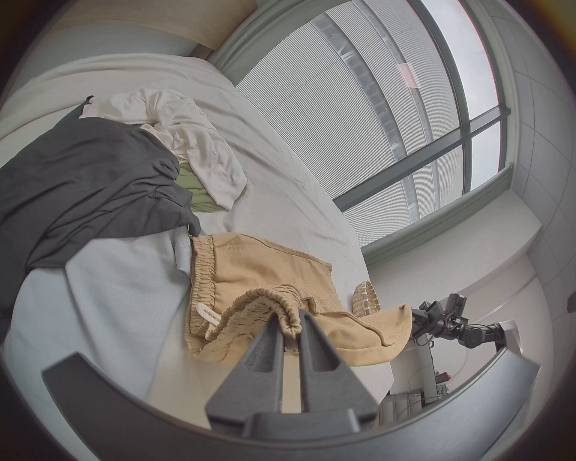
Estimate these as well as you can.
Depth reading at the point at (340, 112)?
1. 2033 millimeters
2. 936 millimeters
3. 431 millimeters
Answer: 2. 936 millimeters
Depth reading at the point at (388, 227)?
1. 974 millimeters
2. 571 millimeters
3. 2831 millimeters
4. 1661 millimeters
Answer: 4. 1661 millimeters
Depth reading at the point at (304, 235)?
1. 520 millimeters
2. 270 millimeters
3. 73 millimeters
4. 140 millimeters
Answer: 1. 520 millimeters
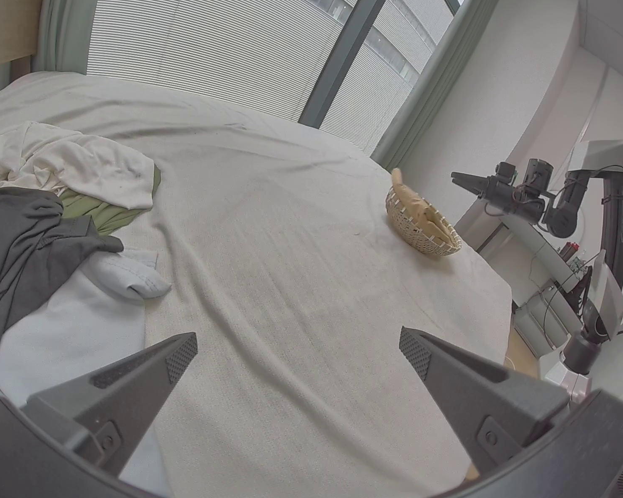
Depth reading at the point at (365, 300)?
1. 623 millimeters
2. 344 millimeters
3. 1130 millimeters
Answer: 2. 344 millimeters
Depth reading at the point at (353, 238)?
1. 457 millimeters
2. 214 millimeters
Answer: 1. 457 millimeters
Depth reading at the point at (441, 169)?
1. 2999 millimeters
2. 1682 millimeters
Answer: 2. 1682 millimeters
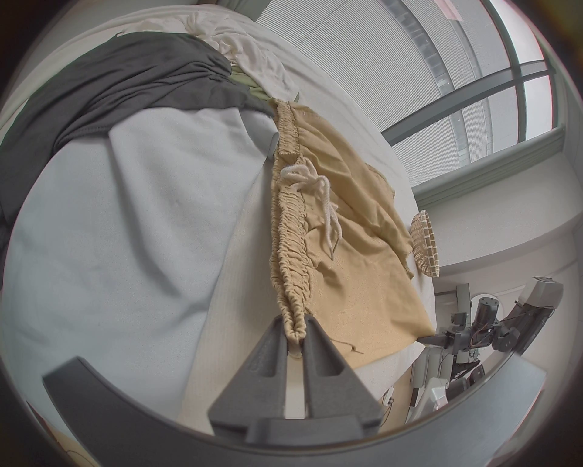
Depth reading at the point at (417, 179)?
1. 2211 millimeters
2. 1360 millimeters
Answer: 2. 1360 millimeters
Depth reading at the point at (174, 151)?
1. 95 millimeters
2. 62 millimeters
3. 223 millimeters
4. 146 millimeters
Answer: 1. 95 millimeters
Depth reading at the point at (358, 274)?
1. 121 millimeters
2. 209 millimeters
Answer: 2. 209 millimeters
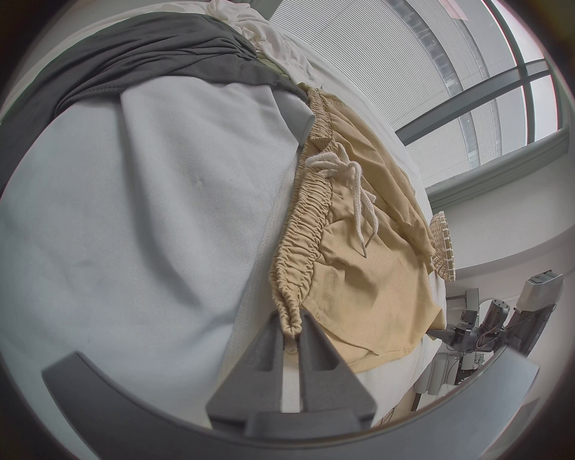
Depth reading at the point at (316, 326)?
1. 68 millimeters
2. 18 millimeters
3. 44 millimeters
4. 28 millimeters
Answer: 1. 68 millimeters
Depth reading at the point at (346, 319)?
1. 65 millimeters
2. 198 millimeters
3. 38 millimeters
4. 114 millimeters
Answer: 4. 114 millimeters
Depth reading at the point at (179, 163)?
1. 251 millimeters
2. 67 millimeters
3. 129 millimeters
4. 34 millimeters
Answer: 2. 67 millimeters
